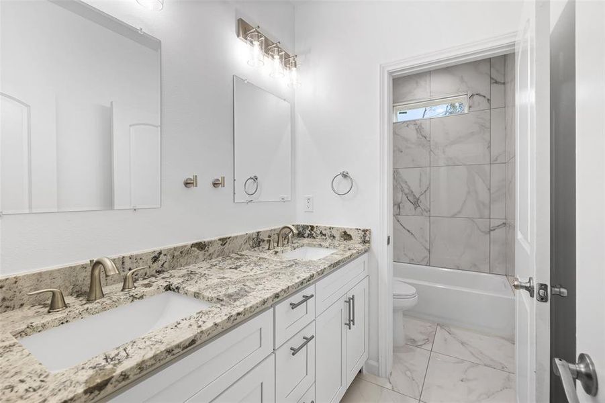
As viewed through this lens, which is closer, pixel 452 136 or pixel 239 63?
pixel 239 63

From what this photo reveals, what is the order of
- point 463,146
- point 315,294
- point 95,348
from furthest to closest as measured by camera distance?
1. point 463,146
2. point 315,294
3. point 95,348

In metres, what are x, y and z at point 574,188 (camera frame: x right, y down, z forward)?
(1.02, -0.05, 1.04)

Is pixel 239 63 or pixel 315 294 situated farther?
pixel 239 63

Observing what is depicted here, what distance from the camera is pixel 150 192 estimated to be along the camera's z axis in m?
1.24

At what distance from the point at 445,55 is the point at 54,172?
2.01m

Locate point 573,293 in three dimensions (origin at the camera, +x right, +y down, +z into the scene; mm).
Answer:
(1027, 350, 1054)

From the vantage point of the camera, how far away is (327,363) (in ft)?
4.56

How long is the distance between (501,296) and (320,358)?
1895 mm

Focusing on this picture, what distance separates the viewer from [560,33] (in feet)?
3.51

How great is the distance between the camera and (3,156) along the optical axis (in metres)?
0.85

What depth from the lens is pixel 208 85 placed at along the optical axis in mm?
1513

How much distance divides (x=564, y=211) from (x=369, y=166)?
1.02m

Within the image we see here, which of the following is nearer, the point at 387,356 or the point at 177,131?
the point at 177,131

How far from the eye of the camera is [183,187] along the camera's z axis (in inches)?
54.4

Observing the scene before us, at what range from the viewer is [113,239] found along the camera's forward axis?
3.65ft

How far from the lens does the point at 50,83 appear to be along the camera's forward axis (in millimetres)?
940

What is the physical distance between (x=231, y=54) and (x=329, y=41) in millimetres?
786

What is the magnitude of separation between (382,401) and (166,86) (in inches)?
81.8

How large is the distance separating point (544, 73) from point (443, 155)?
2.35 metres

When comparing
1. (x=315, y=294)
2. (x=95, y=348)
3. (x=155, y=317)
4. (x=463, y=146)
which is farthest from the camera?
(x=463, y=146)

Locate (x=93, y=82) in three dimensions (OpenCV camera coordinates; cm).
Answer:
(-79, -45, 105)

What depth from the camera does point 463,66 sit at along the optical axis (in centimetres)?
291
